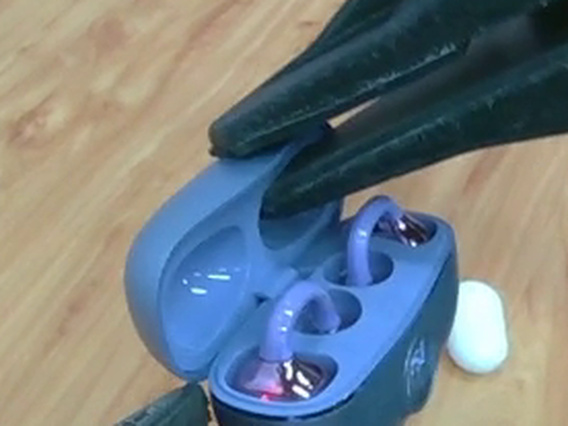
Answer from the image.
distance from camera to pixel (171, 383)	54 centimetres
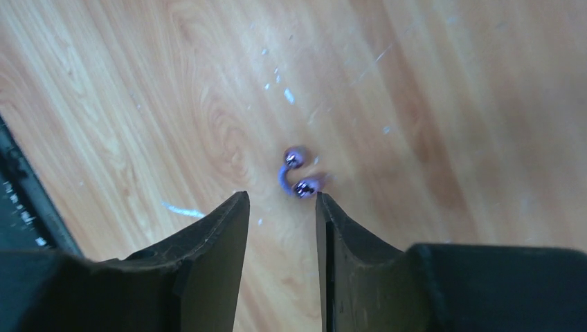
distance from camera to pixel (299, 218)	18 centimetres
